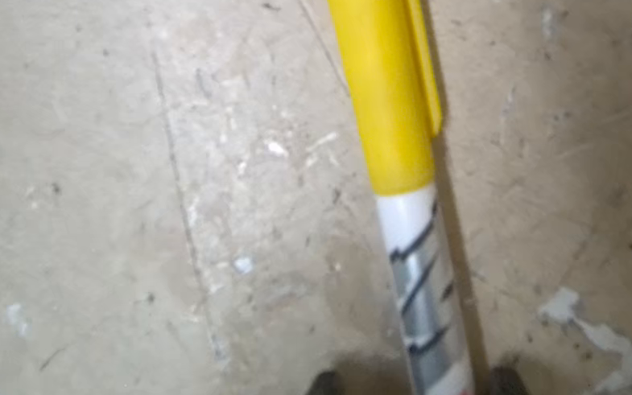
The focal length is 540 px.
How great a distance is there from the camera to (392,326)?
0.10 meters

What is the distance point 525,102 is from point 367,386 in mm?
55

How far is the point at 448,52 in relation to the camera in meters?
0.09

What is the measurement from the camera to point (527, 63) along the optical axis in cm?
8.6

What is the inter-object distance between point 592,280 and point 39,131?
0.10 metres

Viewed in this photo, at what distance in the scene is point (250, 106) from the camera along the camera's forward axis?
0.10 metres

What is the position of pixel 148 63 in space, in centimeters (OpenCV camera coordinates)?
(-2.8, -2.2, 9.7)

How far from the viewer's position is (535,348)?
98 millimetres

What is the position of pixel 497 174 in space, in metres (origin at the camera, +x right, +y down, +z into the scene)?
(0.032, -0.004, 0.091)

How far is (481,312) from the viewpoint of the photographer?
0.322ft

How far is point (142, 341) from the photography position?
0.11 metres

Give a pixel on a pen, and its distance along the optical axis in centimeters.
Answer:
(429, 310), 9.1 centimeters

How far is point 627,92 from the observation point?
0.08 metres

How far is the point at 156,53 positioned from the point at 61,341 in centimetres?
5.2

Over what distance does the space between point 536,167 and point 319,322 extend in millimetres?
46
